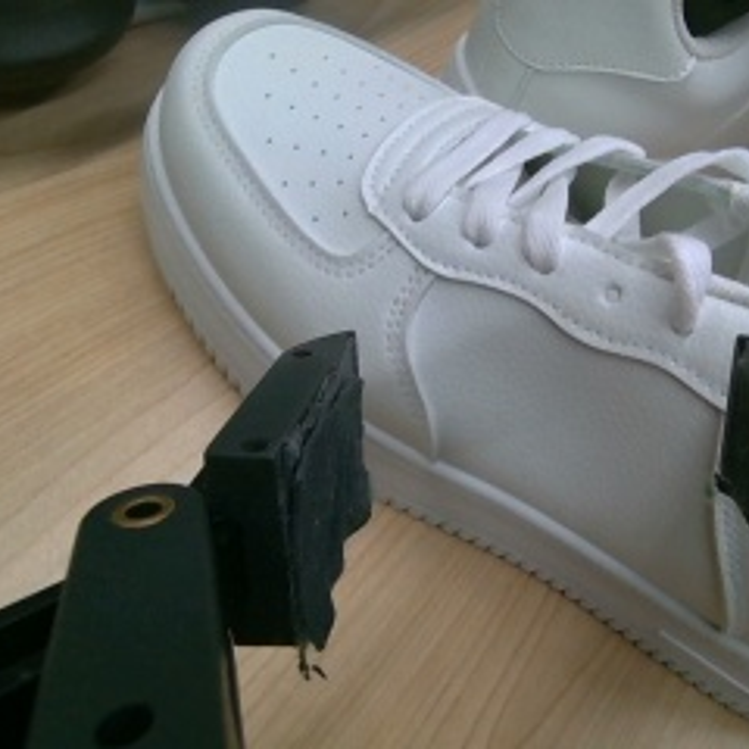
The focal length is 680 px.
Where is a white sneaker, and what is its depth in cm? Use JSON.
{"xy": [363, 204], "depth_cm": 16.0}
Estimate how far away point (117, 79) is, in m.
0.23
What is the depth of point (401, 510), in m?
0.19
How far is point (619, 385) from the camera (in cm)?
14.4
